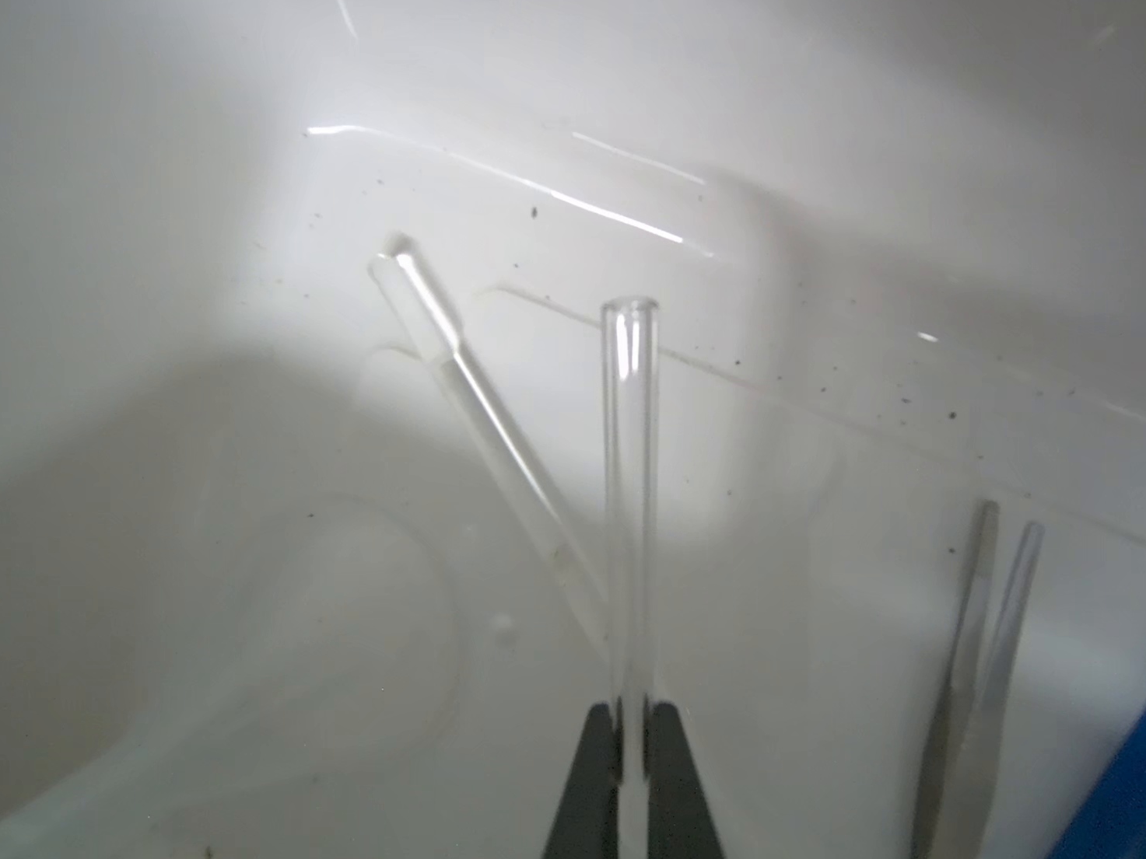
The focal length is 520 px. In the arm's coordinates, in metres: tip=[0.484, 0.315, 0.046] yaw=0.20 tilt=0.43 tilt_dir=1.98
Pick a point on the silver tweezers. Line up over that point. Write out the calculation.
Silver tweezers: at (962, 755)
Going straight down, the gripper lands at: (641, 661)
Offset right in the picture: about 0.071 m
Offset up in the picture: about -0.016 m
Picture right, in the arm's axes = (cos(yaw), sin(yaw)) = (cos(0.20), sin(0.20)) = (0.980, 0.199)
Picture up, in the arm's axes = (-sin(yaw), cos(yaw)) = (-0.199, 0.980)
Move = offset right * picture right + offset up * picture up = 0.071 * (0.980, 0.199) + (-0.016) * (-0.199, 0.980) = (0.073, -0.002) m
Goal = tip + move = (0.484, 0.315) + (0.073, -0.002) = (0.557, 0.313) m
Distance to move = sqrt(0.073^2 + (-0.002)^2) = 0.073 m
Lined up before the move (within 0.02 m)? 0.073 >= 0.02, so no
